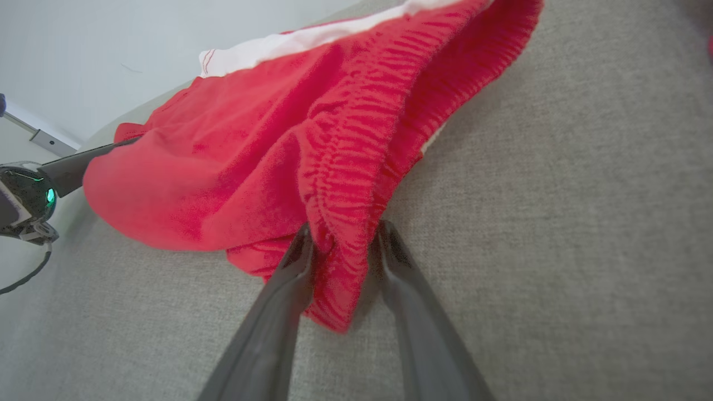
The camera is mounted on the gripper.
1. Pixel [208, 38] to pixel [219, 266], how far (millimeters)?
The distance is about 498 millimeters.
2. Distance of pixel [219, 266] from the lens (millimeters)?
I'd say 128 millimeters.
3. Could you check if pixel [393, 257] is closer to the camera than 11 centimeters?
yes
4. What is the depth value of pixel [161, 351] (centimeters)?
Roughly 12.2 centimeters from the viewpoint.
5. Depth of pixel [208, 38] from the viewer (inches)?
18.4 inches, roughly.
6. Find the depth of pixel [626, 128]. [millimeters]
I'd say 81 millimeters.
